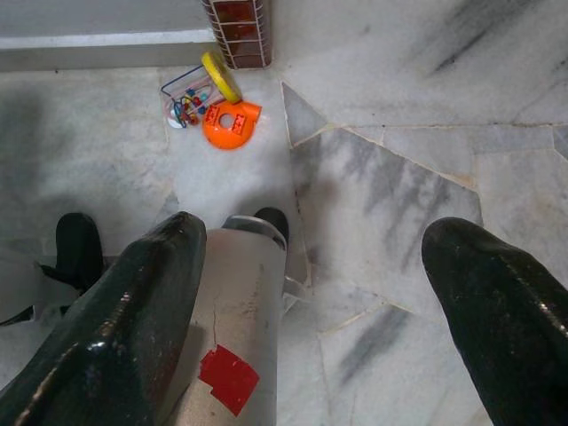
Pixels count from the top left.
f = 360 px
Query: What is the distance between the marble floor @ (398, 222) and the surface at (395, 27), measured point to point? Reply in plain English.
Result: The surface at (395, 27) lies at a distance from the marble floor @ (398, 222) of about 34.4 centimeters.
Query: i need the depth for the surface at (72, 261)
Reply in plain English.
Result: The surface at (72, 261) appears at a camera distance of 60.6 centimeters.
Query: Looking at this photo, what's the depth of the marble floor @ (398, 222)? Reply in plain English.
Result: The distance between the camera and the marble floor @ (398, 222) comes out to 63.7 centimeters.
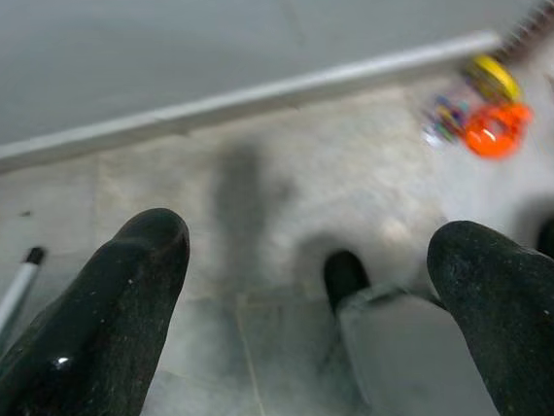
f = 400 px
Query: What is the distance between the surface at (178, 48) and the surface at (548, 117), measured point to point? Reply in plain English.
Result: The surface at (548, 117) lies at a distance from the surface at (178, 48) of about 57.2 centimeters.
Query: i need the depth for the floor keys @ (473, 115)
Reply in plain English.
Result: The floor keys @ (473, 115) appear at a camera distance of 61.6 centimeters.
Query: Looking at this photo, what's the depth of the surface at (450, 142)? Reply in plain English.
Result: The distance between the camera and the surface at (450, 142) comes out to 63.3 centimeters.
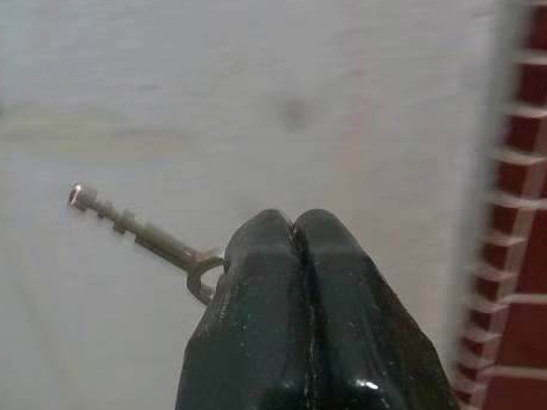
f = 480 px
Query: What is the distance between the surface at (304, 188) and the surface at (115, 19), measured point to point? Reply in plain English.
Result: The surface at (115, 19) lies at a distance from the surface at (304, 188) of about 12.7 centimeters.
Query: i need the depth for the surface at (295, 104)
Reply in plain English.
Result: The surface at (295, 104) appears at a camera distance of 23.5 centimeters.
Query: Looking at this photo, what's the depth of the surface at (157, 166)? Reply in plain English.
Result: The distance between the camera and the surface at (157, 166) comes out to 26.7 centimeters.
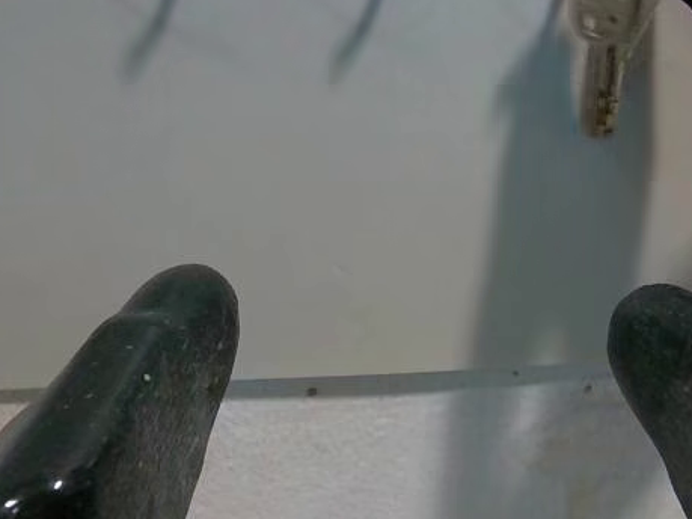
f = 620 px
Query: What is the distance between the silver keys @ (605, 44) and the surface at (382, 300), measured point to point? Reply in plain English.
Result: The surface at (382, 300) lies at a distance from the silver keys @ (605, 44) of about 11.4 centimeters.
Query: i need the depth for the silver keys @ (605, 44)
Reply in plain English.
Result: The silver keys @ (605, 44) appear at a camera distance of 18.8 centimeters.
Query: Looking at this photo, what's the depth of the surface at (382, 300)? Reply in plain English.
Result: The distance between the camera and the surface at (382, 300) comes out to 22.2 centimeters.
